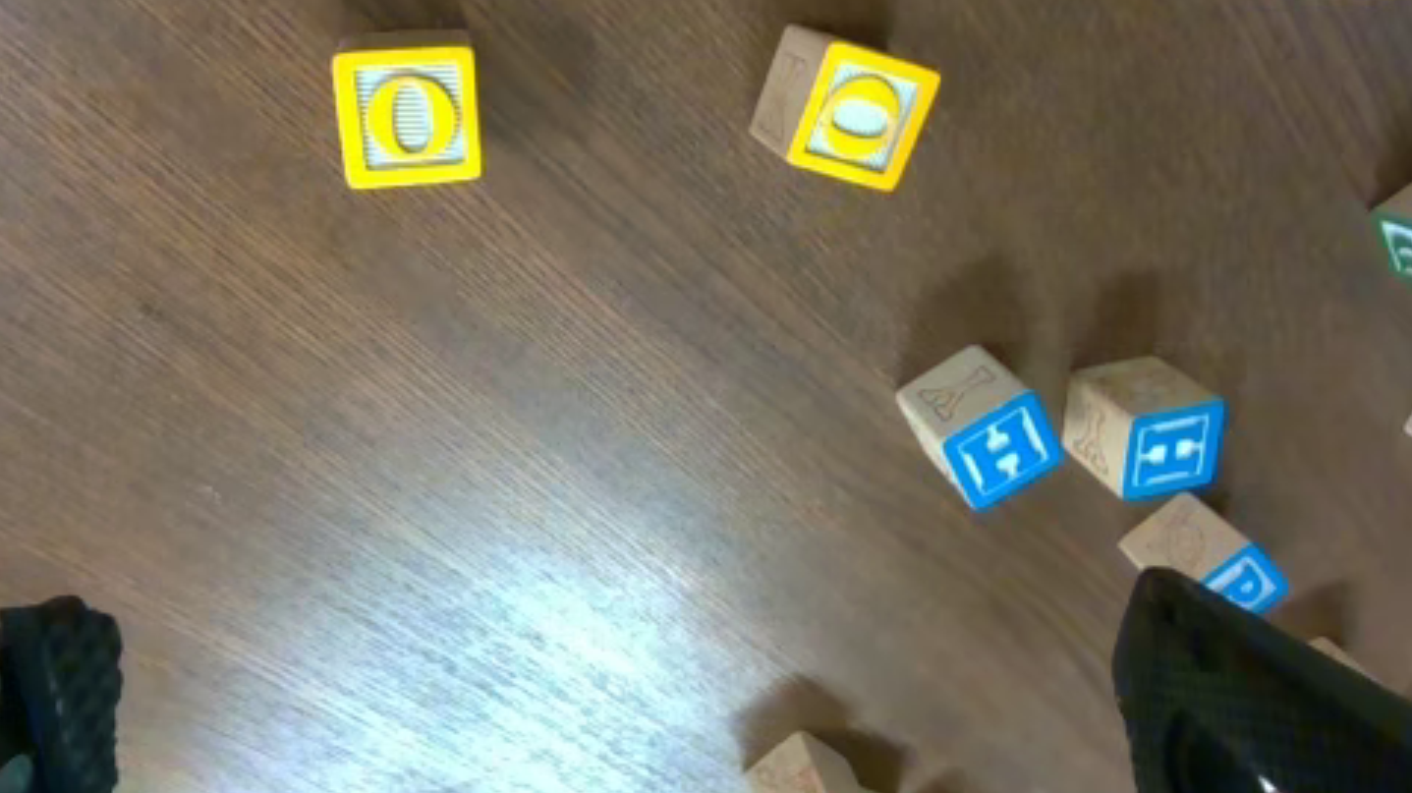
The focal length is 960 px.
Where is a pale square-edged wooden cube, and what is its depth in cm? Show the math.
Pixel: (1148, 420)
Endpoints: (1145, 358), (1145, 496)
Span in the image = 496 - 358 = 138 px
Physical span ≈ 4.3 cm
Distance = focal length · physical span / span in the image = 960 · 4.3 / 138 = 29.9 cm
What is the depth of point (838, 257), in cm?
27.5
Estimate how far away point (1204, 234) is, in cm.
29.0
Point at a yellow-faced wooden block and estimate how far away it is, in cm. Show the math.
Pixel: (399, 72)
Endpoints: (336, 115), (474, 103)
Span in the image = √((474 - 336)² + (115 - 103)²) = 139 px
Physical span ≈ 3.0 cm
Distance = focal length · physical span / span in the image = 960 · 3.0 / 139 = 20.7 cm
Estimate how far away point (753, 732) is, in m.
0.347
